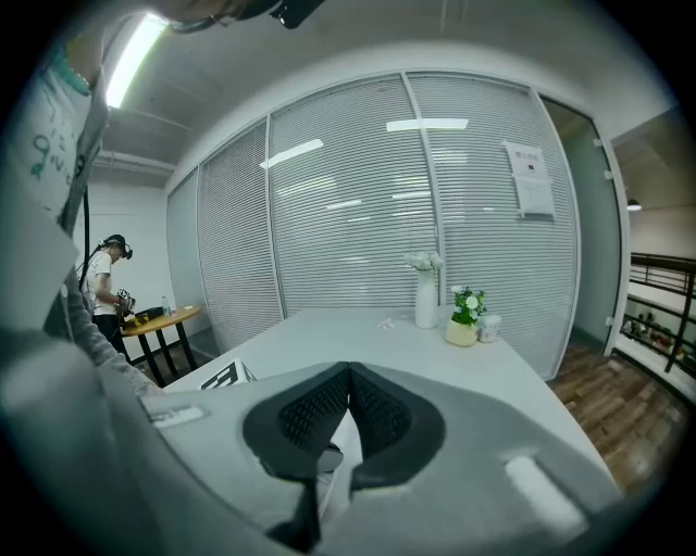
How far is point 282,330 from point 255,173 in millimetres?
1268

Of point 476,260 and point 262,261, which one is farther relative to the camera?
point 262,261

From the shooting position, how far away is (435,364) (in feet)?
1.310

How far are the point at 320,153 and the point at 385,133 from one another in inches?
17.97

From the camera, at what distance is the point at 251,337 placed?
135.8 centimetres

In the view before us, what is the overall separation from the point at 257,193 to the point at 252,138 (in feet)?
1.973

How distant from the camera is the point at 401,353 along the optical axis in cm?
48.3

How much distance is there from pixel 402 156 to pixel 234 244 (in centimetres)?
146.6

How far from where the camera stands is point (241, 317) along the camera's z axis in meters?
1.351

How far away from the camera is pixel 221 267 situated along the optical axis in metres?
1.340

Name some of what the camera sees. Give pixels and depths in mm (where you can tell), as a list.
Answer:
- vase [425,298]: 622 mm
- person [107,277]
- slatted glass wall [338,206]
- round wooden table [183,315]

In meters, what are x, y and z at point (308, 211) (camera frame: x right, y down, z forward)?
(-0.274, -0.446, 1.044)

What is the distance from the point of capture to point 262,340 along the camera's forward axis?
2.144 feet

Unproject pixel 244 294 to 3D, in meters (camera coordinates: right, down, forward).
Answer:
(-0.922, 0.156, 1.298)

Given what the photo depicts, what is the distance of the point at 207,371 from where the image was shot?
40.8 centimetres

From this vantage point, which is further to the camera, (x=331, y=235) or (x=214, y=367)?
(x=331, y=235)

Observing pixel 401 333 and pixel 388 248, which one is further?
pixel 388 248

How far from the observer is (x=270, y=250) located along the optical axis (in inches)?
45.29
